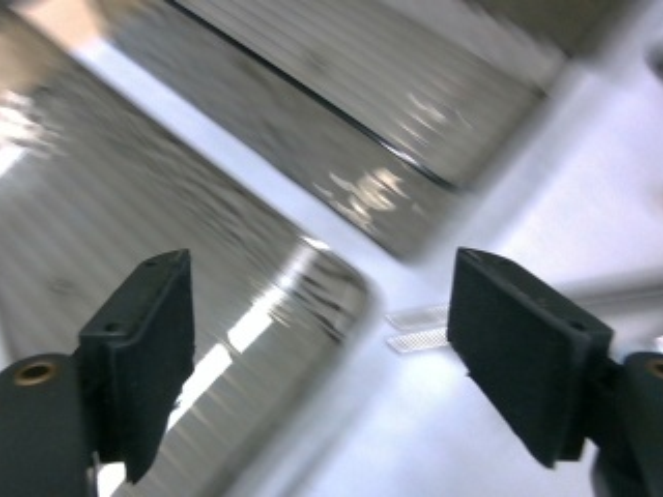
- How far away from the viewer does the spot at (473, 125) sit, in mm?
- It's 276 millimetres away.
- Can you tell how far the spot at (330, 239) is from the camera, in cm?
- It's 24.1 centimetres away.
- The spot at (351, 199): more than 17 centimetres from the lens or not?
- Yes.
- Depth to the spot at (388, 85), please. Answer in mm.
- Estimated at 285 millimetres.
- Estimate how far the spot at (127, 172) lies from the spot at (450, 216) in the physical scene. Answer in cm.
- Around 18.2 centimetres, point to point.
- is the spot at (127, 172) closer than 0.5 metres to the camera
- Yes.
